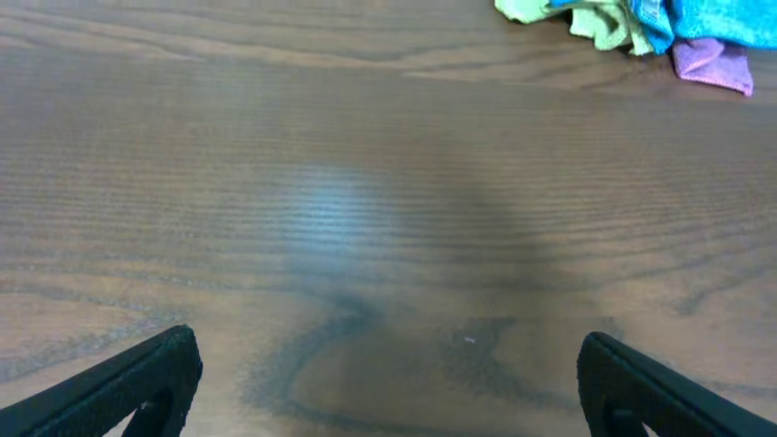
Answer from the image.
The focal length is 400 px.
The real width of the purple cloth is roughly 3 cm.
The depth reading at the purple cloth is 32 cm.
